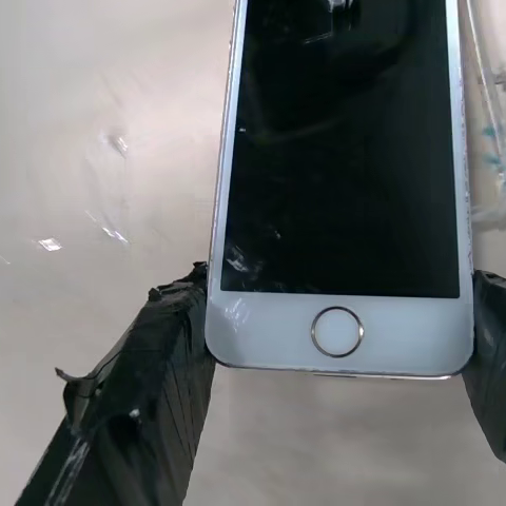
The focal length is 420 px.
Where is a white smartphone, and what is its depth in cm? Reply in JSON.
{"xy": [342, 255], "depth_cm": 8.7}
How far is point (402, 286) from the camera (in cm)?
8.4
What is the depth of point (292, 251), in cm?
8.9
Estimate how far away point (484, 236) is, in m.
0.102
